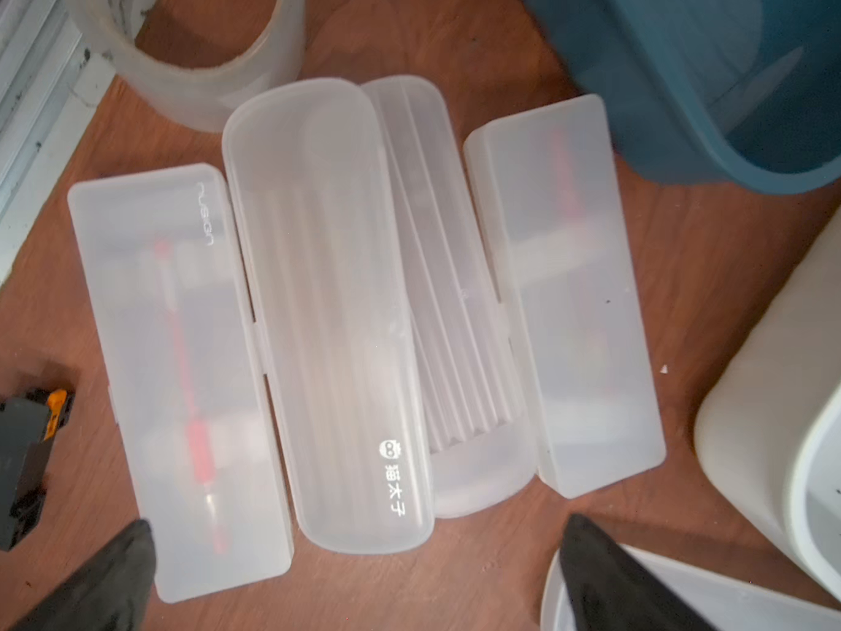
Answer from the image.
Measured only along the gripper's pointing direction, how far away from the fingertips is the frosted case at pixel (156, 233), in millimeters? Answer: Approximately 129 millimeters.
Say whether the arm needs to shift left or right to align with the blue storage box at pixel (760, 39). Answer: Right, that's it.
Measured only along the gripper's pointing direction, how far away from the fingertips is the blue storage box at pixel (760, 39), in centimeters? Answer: About 21.7 centimeters.
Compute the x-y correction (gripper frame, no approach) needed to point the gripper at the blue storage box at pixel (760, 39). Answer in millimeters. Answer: You'd move 235 millimeters to the right and 104 millimeters up.
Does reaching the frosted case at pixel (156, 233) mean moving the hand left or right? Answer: Left!
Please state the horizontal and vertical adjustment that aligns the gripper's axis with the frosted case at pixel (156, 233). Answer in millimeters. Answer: In gripper coordinates, pointing the fingers straight at the frosted case at pixel (156, 233) calls for a shift of 99 millimeters to the left and 23 millimeters up.
